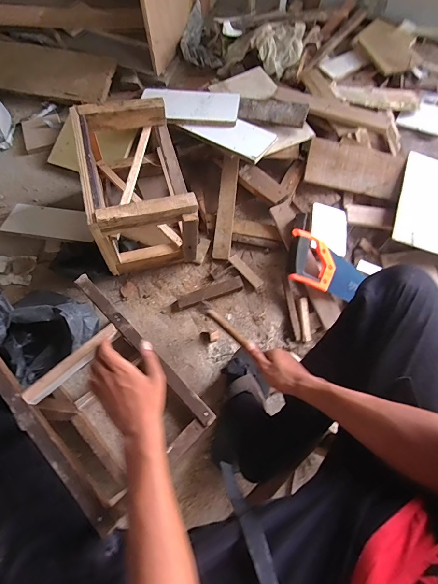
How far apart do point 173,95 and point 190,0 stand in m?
0.429

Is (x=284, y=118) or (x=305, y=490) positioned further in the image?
(x=284, y=118)

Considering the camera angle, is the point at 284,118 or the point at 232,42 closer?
the point at 284,118

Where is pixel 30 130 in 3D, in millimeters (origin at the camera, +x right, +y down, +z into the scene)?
(-587, -503, 1021)

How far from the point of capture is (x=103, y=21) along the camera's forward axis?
113.7 cm

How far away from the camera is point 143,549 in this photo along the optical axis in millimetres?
344

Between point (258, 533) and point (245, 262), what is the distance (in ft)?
1.968

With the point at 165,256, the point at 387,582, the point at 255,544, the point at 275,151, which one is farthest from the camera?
the point at 275,151

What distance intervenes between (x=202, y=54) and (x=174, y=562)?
52.08 inches

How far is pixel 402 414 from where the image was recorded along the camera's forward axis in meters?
0.443

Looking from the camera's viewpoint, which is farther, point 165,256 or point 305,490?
point 165,256

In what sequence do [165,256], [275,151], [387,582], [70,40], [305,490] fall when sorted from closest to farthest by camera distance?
[387,582] → [305,490] → [165,256] → [275,151] → [70,40]

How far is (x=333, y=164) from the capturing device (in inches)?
36.06

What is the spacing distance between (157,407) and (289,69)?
1.113 meters

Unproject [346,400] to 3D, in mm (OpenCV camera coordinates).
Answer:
(188, 161, 492)

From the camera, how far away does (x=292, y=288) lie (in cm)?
85.8

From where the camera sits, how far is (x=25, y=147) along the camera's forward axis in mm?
1000

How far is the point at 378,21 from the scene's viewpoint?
112.8 cm

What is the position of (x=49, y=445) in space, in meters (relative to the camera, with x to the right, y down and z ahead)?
(-0.243, 0.220, 0.476)

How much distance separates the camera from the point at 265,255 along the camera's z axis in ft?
2.898

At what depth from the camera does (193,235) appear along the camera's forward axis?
75.6cm

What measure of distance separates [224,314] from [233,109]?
0.584 m

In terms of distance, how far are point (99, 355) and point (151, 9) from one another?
3.307ft
